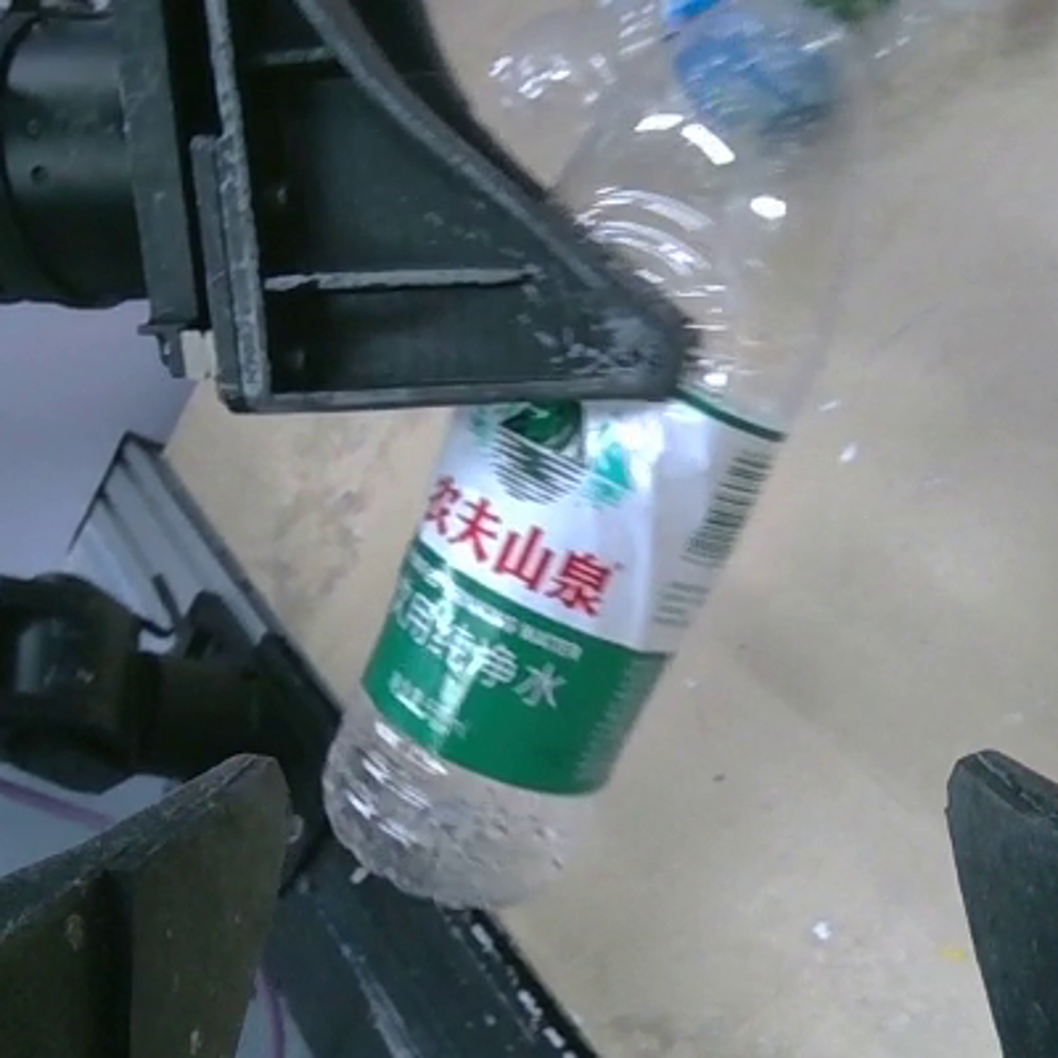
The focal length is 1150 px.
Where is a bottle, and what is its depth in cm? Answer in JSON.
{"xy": [585, 495], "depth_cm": 22.9}
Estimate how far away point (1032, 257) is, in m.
0.375
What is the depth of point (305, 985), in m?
0.530
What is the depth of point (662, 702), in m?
0.438
